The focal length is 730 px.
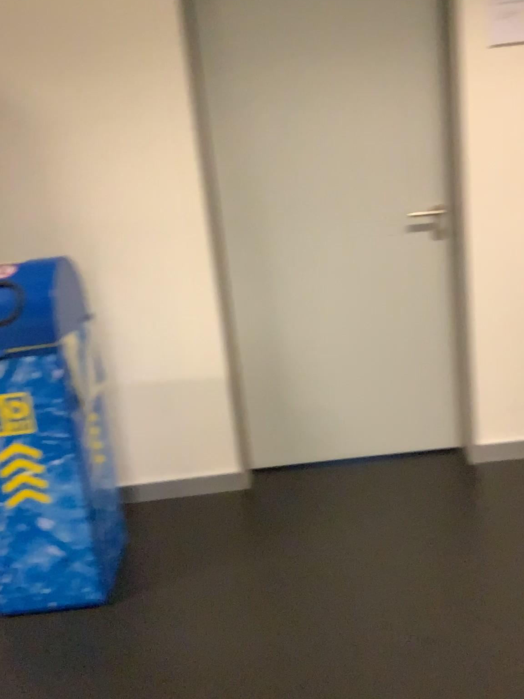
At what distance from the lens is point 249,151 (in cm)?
272

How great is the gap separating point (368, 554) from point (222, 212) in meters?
1.35

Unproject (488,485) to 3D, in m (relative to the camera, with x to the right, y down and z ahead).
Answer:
(0.86, 0.51, 2.78)

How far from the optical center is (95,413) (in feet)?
7.84

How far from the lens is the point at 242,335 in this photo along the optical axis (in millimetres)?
2952

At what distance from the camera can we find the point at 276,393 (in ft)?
9.94

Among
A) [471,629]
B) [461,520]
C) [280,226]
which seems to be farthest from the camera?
[280,226]

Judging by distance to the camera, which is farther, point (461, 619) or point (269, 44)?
point (269, 44)

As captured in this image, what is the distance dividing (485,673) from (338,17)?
2.14 metres

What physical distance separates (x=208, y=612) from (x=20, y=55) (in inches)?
76.2

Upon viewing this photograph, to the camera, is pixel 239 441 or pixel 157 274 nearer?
pixel 157 274

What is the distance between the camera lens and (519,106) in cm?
254

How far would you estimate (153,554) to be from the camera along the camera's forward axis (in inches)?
102

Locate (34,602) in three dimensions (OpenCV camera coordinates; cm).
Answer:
(-72, 80, 238)

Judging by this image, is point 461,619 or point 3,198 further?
point 3,198

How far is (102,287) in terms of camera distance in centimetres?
275

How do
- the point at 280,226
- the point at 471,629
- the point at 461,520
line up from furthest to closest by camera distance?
the point at 280,226, the point at 461,520, the point at 471,629

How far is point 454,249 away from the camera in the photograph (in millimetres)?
2832

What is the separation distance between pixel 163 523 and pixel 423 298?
1.33 meters

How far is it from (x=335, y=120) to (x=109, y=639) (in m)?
1.91

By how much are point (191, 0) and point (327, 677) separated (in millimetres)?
2184

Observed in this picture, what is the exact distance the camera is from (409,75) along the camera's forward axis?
2.64 metres

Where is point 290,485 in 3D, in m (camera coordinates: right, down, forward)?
(0.11, 0.55, 2.98)
